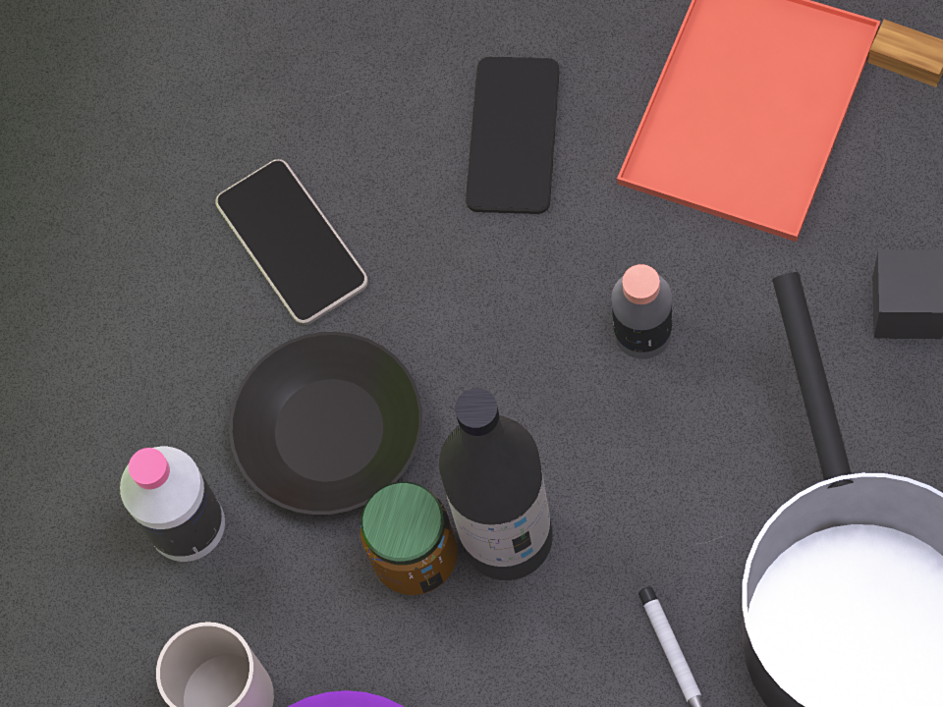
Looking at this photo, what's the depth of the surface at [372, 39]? 203 cm
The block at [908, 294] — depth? 182 cm
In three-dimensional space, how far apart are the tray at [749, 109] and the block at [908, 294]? 24 cm
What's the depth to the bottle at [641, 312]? 181 cm
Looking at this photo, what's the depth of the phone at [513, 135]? 197 cm
